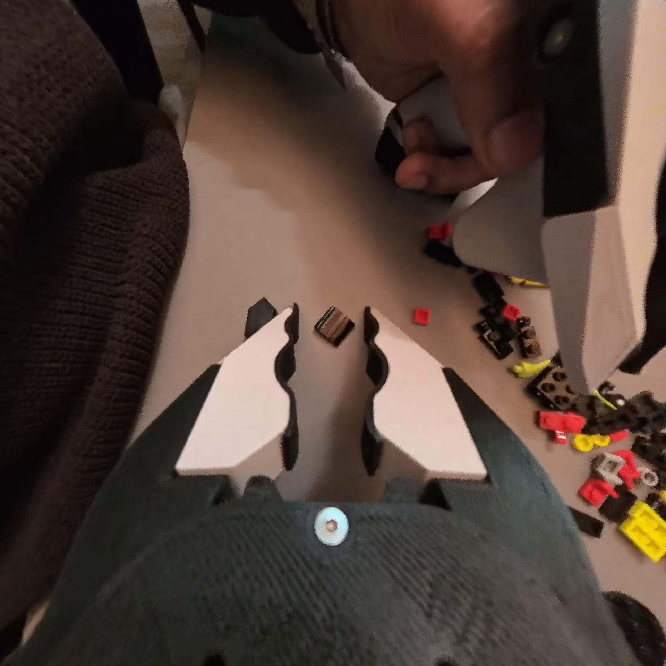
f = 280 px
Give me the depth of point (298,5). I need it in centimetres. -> Approximately 13.2 cm.
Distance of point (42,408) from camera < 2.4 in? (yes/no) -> No.
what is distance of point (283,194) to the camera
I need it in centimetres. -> Approximately 17.5 cm.
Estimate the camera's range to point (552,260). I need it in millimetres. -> Approximately 81 mm.
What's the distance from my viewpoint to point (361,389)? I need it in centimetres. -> Approximately 15.1 cm.
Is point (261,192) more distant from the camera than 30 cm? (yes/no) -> No.
